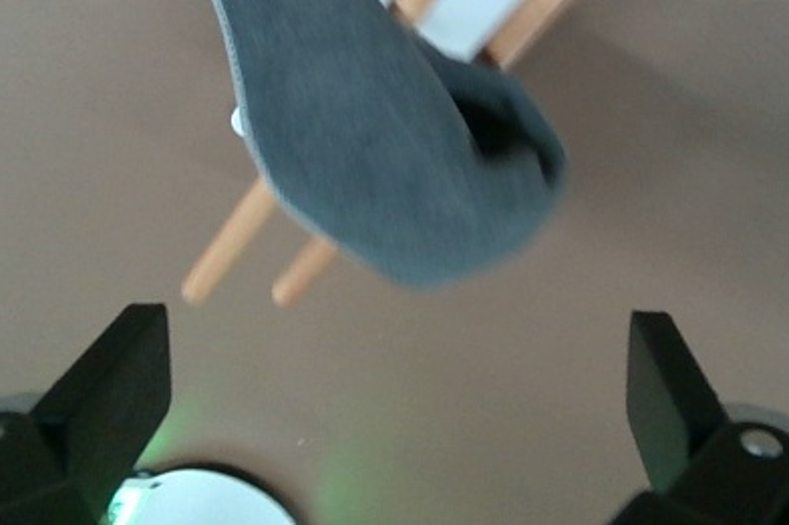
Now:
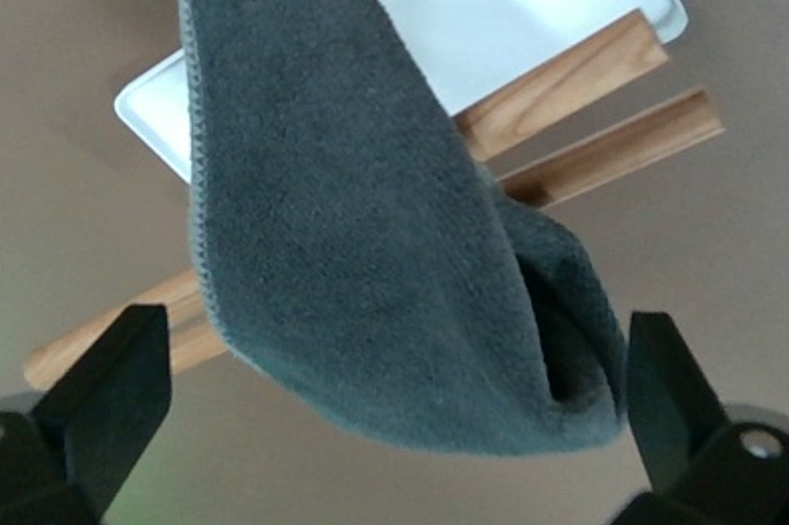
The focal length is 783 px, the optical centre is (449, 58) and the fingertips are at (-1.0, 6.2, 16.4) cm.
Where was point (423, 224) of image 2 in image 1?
[373, 67]
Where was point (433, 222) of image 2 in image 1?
[379, 64]
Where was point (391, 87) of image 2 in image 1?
out of view
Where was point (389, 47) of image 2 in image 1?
out of view
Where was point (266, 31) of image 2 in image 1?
out of view
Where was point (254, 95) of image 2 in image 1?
[257, 19]
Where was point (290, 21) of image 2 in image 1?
out of view
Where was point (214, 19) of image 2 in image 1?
out of view
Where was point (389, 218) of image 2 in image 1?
[350, 72]
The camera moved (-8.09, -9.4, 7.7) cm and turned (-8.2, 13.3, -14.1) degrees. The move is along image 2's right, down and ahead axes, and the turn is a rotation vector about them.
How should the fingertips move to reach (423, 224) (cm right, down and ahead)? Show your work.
Match in image 1: (373, 67)
Lens distortion: small
Corrected for the turn = (373, 67) rotated by (8.2, -13.3, 14.1) degrees = (196, -91)
Shift in y = -91 − 224 = -315 px
Pixels from centre = -91 − 58 = -149 px
Depth = (focal length × move down − pixels from centre × move ahead) / shift = (783 × (-9.4) − (-149) × 7.7) / (-315) = (-7360.2 − (-1147.3)) / (-315) = -6212.9 / (-315) = 19.7 cm
Right of the camera = (x − centre x) × depth / focal length = (423 − 449) × 19.7 / 783 = -0.7 cm
Down from the camera = (y − centre y) × depth / focal length = (224 − 58) × 19.7 / 783 = 4.2 cm
Offset = (right, down, depth) − fingertips = (-0.7, 4.2, 19.7) − (-1.0, 6.2, 16.4) = (0.3, -2.0, 3.3) cm
Is that point where the fingertips would close? no
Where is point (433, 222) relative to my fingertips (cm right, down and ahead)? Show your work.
Match in image 1: (379, 64)
Lens distortion: small
Corrected for the turn = (379, 64) rotated by (8.2, -13.3, 14.1) degrees = (203, -92)
Shift in y = -92 − 222 = -314 px
Pixels from centre = -92 − 58 = -150 px
Depth = (focal length × move down − pixels from centre × move ahead) / shift = (783 × (-9.4) − (-150) × 7.7) / (-314) = (-7360.2 − (-1155)) / (-314) = -6205.2 / (-314) = 19.8 cm
Right of the camera = (x − centre x) × depth / focal length = (433 − 449) × 19.8 / 783 = -0.4 cm
Down from the camera = (y − centre y) × depth / focal length = (222 − 58) × 19.8 / 783 = 4.1 cm
Offset = (right, down, depth) − fingertips = (-0.4, 4.1, 19.8) − (-1.0, 6.2, 16.4) = (0.6, -2.1, 3.4) cm
Is that point where the fingertips would close? no
